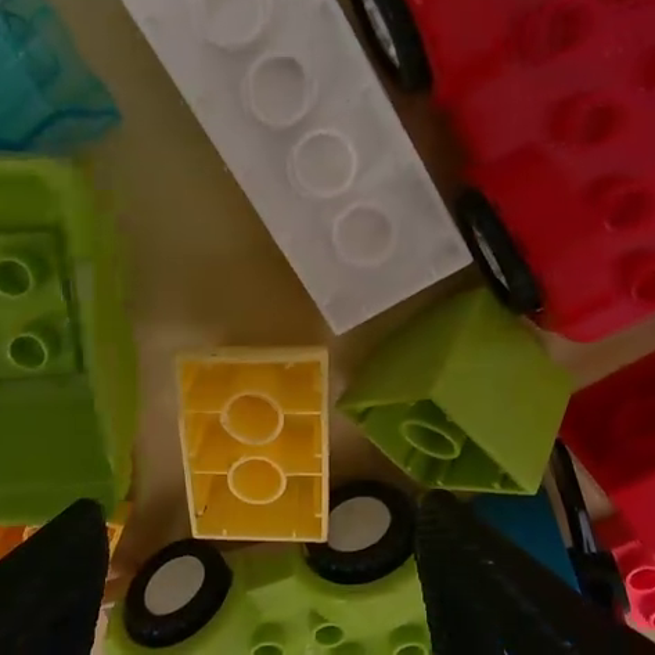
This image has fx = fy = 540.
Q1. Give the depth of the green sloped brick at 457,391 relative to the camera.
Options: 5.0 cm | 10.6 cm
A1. 10.6 cm

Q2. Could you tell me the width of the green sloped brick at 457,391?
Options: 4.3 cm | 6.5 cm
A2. 4.3 cm

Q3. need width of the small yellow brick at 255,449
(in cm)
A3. 3.2 cm.

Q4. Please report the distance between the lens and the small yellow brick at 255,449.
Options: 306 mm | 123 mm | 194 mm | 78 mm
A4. 123 mm

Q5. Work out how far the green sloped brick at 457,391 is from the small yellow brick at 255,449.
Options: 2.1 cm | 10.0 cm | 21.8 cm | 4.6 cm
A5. 4.6 cm

